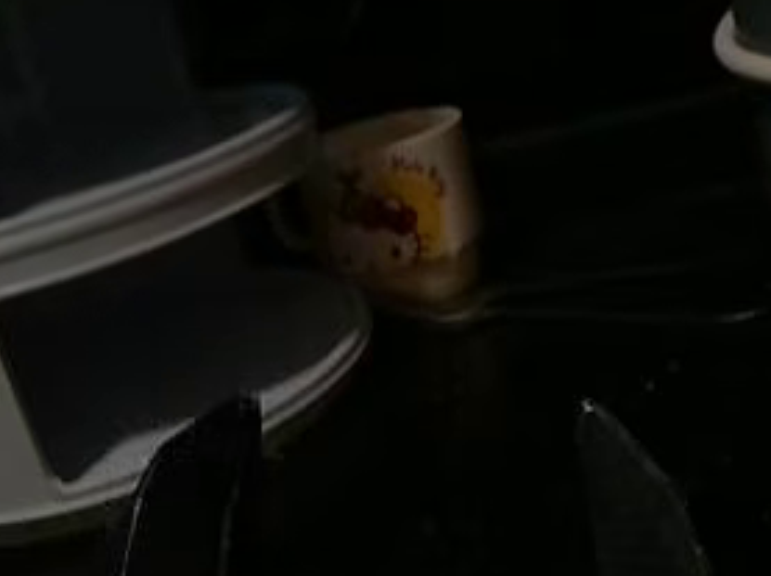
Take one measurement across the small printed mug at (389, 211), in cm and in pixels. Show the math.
Physical size ≈ 7.8 cm
Endpoints: (314, 226), (475, 196)
Size in pixels = √((475 − 314)² + (226 − 196)²) = 164 px
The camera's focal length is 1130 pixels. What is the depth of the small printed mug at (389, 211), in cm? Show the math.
Depth = focal length × physical size ÷ size in pixels = 1130 × 7.8 ÷ 164 = 53.7 cm
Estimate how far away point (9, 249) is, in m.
0.378
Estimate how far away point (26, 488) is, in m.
0.406
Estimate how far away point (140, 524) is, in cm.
8.2
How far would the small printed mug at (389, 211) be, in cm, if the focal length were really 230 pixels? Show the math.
Depth = focal length × physical size ÷ size in pixels = 230 × 7.8 ÷ 164 = 10.9 cm
